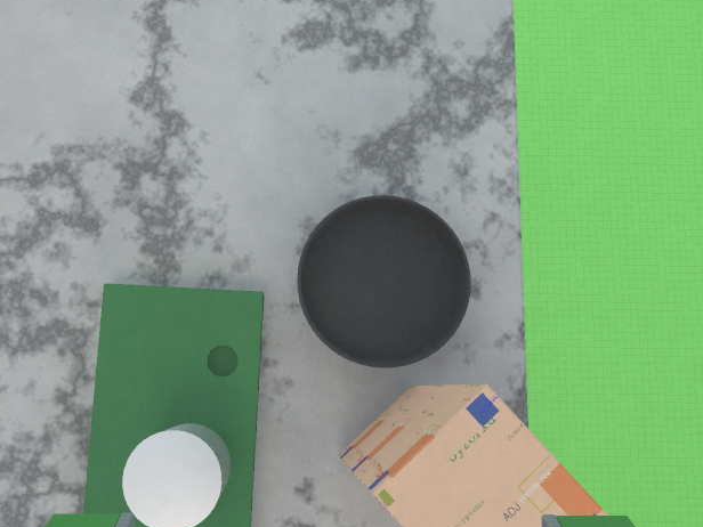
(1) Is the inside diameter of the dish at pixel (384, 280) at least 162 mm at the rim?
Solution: no
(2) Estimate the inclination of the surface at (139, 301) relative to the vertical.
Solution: 90°
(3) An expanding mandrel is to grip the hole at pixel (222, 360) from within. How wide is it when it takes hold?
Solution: 16 mm
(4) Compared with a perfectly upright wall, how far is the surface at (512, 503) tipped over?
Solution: 90°
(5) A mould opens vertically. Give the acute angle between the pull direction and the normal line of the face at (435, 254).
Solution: 0°
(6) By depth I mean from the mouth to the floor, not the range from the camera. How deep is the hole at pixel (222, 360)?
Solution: 5 mm
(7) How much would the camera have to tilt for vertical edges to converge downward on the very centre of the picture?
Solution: 10°
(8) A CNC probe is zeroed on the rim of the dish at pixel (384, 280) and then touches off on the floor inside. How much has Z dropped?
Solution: 17 mm
